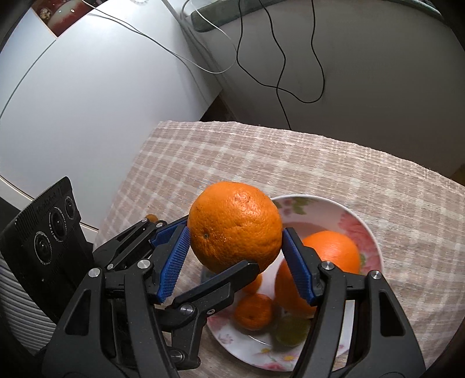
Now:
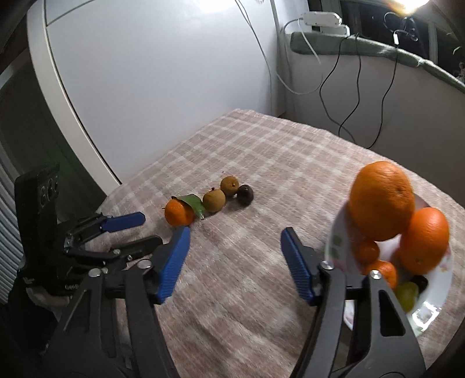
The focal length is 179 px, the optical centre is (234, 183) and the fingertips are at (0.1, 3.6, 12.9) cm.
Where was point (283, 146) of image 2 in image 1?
[190, 161]
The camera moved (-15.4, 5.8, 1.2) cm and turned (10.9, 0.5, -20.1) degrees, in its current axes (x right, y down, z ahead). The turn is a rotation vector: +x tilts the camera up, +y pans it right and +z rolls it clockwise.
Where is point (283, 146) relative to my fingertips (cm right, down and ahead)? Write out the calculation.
Match in image 1: (190, 161)
Lens distortion: small
With the camera's turn undone = (190, 161) rotated by (-10.9, -0.5, 20.1) degrees = (193, 181)
Shift in x = 193 - 283 = -90 px
Pixels from centre = 193 - 234 = -41 px
Depth = (focal length * move right - pixels from centre * move ahead) / shift = (179 * (-15.4) - (-41) * 1.2) / (-90) = (-2756.6 - (-49.2)) / (-90) = -2707.4 / (-90) = 30.1 cm
Right of the camera: about 8.6 cm
Down from the camera: about -6.5 cm
Offset = (right, down, depth) - fingertips = (8.6, -6.5, 30.1) - (0.1, 3.6, 12.9) = (8.5, -10.1, 17.2) cm
Between the fingers? no
